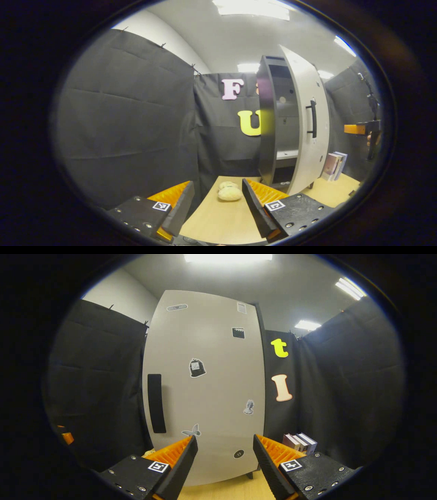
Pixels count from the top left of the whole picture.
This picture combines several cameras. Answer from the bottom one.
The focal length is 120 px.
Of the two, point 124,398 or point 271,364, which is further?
point 271,364

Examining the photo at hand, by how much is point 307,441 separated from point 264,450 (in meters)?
0.113

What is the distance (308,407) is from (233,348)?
34.8 cm

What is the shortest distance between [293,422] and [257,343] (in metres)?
0.349

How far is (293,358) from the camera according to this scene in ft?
1.251

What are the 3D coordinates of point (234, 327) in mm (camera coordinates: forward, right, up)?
(123, 18, 64)

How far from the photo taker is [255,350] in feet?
0.416

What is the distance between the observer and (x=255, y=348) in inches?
4.99

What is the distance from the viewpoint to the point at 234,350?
0.121m

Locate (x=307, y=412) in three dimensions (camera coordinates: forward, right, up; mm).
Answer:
(290, 283, -124)

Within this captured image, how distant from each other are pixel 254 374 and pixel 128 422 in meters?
0.352

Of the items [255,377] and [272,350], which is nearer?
[255,377]

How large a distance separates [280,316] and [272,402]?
853 millimetres

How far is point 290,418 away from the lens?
319 millimetres

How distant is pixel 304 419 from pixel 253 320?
0.369 meters

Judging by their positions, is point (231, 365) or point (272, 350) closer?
point (231, 365)

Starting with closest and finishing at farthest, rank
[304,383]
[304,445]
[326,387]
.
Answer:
1. [304,445]
2. [326,387]
3. [304,383]

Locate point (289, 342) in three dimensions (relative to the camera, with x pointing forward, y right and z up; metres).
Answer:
(0.405, 0.282, 0.159)

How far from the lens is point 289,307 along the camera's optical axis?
2.044ft

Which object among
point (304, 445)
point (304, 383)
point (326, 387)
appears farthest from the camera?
point (304, 383)

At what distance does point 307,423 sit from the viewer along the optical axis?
0.902ft

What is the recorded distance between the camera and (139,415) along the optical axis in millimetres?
264

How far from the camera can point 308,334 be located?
0.319 metres
